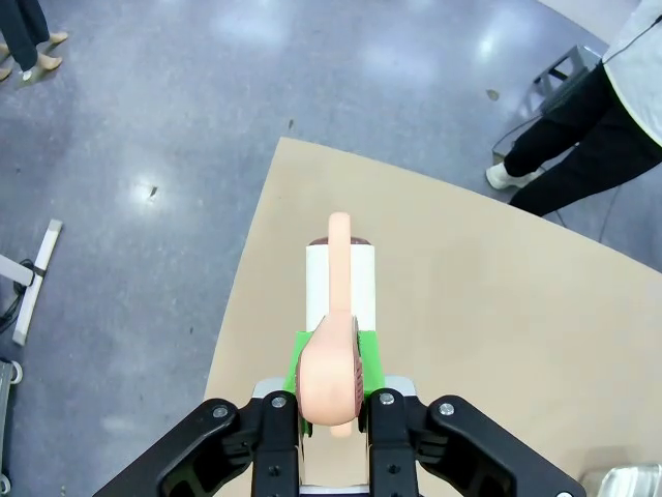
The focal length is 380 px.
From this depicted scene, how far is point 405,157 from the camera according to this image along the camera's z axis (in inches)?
59.08

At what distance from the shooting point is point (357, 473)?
35.8 centimetres

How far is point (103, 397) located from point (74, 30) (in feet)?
6.13

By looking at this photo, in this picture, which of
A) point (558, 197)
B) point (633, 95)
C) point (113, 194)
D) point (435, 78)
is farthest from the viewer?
point (435, 78)

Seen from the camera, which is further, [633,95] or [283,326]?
[633,95]

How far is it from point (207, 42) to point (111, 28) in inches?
23.81

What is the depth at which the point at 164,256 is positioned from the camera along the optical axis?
1.26m

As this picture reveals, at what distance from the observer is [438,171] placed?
1.51 metres

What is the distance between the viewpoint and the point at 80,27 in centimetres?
146.5

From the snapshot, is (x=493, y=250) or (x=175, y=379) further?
(x=175, y=379)

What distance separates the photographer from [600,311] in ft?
1.55

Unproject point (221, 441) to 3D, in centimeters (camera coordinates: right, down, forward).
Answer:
(-3.1, 5.4, 9.6)

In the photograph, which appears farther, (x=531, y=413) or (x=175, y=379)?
(x=175, y=379)

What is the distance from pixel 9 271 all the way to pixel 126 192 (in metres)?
0.55

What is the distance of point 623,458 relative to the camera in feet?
1.34

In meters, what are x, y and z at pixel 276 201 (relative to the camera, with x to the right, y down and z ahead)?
(-0.062, -0.062, 0.435)

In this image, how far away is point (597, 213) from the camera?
1592 mm

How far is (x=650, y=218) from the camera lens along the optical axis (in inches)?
66.29

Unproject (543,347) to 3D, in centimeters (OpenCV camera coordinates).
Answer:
(28.6, 12.4, 43.7)

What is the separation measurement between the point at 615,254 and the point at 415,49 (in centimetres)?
160.6

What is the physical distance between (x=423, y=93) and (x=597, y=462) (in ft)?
5.34

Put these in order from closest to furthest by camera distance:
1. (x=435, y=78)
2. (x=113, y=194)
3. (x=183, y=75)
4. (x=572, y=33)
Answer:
(x=113, y=194)
(x=183, y=75)
(x=435, y=78)
(x=572, y=33)

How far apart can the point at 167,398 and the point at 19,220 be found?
0.97 m
